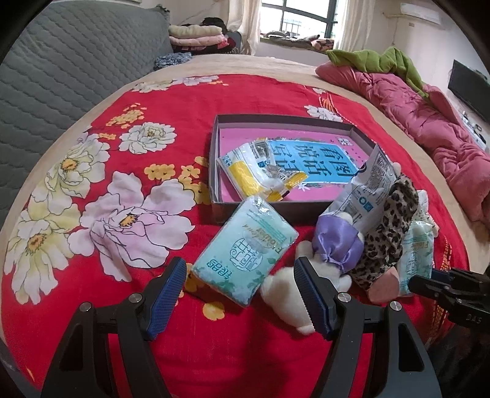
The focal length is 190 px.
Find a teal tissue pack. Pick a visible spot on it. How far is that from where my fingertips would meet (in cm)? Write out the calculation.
Where the fingertips would meet: pixel (241, 259), depth: about 13.1 cm
Teal tissue pack: pixel (256, 237), depth: about 13.9 cm
Ahead = object depth - fingertip depth = 13.9 - 13.1 = 0.8 cm
Right of the fingertips: about 1.1 cm
Down from the fingertips: about -1.5 cm
Total distance = sqrt(ahead^2 + right^2 + down^2) = sqrt(0.8^2 + 1.1^2 + (-1.5)^2) = 2.0 cm
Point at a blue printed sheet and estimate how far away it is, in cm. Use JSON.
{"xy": [325, 163], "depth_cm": 27.2}
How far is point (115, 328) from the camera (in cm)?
5.6
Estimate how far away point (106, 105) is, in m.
0.42
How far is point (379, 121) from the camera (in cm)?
51.5
